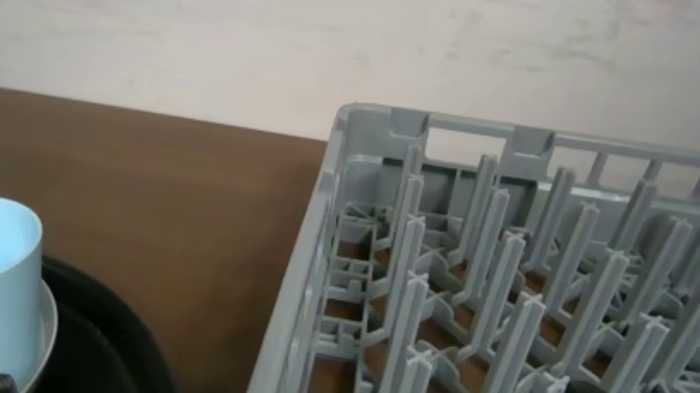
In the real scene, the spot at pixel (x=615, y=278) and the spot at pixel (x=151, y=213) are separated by 13.4in, point to point.
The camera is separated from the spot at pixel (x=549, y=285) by 15.9in.
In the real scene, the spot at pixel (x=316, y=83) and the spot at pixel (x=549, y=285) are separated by 12.9in, point to point.
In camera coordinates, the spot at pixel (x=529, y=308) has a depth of 10.4in.
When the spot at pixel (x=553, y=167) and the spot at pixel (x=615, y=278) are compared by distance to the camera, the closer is the spot at pixel (x=615, y=278).
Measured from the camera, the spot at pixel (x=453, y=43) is 22.6in away.
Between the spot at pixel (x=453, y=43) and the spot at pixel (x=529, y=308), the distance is 14.6in.
